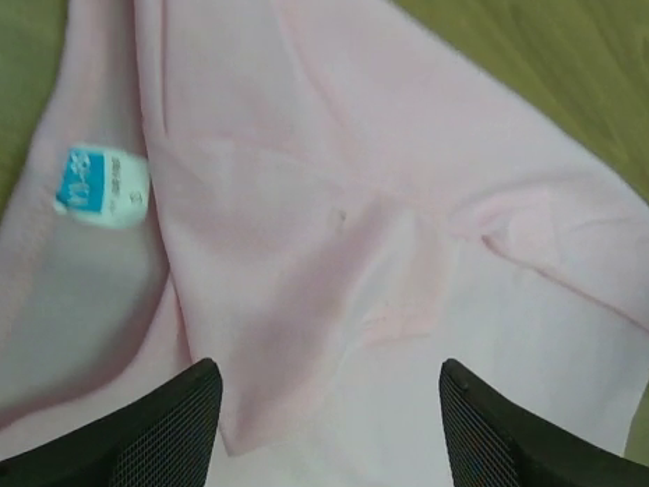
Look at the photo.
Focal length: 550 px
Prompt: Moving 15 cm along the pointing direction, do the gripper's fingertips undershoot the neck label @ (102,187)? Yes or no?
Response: No

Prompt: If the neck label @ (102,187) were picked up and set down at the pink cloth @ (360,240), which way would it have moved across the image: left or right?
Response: Right

